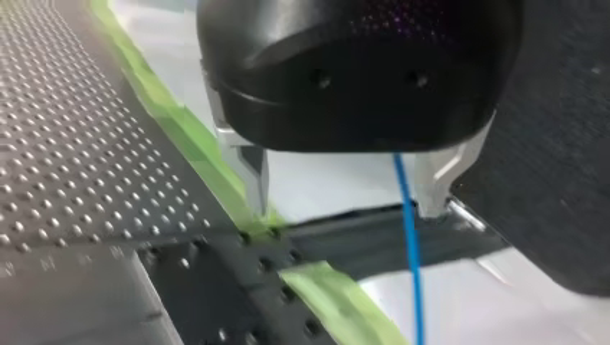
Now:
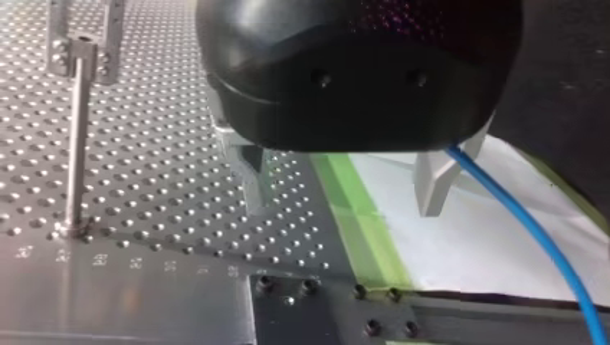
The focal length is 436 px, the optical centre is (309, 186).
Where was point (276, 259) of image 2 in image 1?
[157, 229]
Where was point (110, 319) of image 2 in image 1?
[1, 331]
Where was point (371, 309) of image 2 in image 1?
[259, 250]
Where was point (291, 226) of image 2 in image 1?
[160, 195]
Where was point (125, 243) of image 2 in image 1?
out of view
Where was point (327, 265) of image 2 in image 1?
[207, 222]
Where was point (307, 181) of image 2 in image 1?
[162, 149]
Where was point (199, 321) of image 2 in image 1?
[99, 305]
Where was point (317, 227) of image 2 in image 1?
[186, 191]
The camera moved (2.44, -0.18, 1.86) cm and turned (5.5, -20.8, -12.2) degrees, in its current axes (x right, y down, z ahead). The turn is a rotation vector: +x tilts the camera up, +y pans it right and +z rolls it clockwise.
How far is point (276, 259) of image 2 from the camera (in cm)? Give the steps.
Match in image 1: (157, 229)
Lens distortion: small
With the camera's turn undone = (157, 229) rotated by (-5.5, 20.8, 12.2) degrees = (310, 253)
Disparity in x = 310 − 276 = 34 px
Pixels from centre = 310 − 309 = 1 px
Depth = (focal length × move right − pixels from centre × move ahead) / disparity = (436 × 2.44 − 1 × 1.86) / 34 = (1063.84 − 1.86) / 34 = 1061.98 / 34 = 31.2 cm
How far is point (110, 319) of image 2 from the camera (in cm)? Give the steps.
Match in image 1: (1, 331)
Lens distortion: small
With the camera's turn undone = (1, 331) rotated by (-5.5, 20.8, 12.2) degrees = (168, 306)
Disparity in x = 168 − 110 = 58 px
Pixels from centre = 168 − 309 = -141 px
Depth = (focal length × move right − pixels from centre × move ahead) / disparity = (436 × 2.44 − (-141) × 1.86) / 58 = (1063.84 − (-262.26)) / 58 = 1326.1 / 58 = 22.9 cm
